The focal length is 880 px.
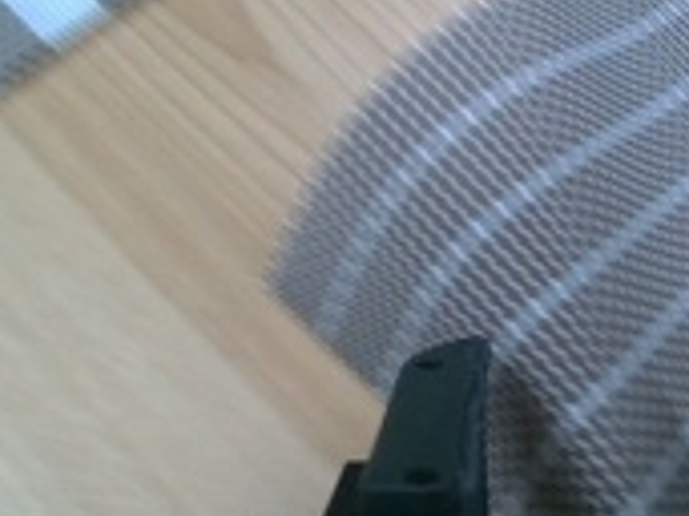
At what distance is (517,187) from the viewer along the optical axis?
12.0cm

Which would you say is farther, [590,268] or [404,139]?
[404,139]

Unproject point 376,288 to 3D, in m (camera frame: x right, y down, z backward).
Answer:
(0.005, 0.004, -0.129)

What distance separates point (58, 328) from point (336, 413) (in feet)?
0.145

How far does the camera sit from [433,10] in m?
0.160

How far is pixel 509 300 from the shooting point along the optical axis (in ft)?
0.329

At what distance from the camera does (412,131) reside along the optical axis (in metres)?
0.124

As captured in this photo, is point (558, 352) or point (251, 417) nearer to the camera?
point (558, 352)

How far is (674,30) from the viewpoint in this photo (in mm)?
150

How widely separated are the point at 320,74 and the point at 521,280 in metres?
0.069

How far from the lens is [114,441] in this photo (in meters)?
0.133

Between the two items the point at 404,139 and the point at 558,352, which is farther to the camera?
the point at 404,139

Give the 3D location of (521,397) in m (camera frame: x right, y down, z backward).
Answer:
(0.020, 0.016, -0.097)

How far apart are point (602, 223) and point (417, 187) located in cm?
2.7

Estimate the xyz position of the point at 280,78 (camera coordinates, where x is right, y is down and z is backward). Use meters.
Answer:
(-0.010, -0.030, -0.157)

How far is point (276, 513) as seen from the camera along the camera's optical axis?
124 mm

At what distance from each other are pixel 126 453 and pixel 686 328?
0.081 meters

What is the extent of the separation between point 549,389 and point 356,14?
8.9 centimetres

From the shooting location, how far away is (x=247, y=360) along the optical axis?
0.135m

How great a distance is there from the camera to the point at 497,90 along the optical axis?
124 mm

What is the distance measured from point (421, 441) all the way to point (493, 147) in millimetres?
58
